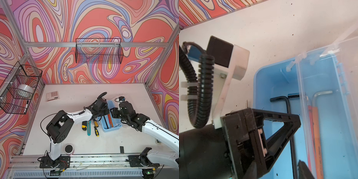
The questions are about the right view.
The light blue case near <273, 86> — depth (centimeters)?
32.0 centimeters.
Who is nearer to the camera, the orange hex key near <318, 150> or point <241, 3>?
The orange hex key near <318, 150>.
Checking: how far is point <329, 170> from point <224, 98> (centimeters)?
20.9 centimeters.
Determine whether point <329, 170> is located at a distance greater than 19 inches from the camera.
No.
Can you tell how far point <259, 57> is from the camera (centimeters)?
38.7 centimeters.
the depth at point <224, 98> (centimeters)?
13.6 centimeters.
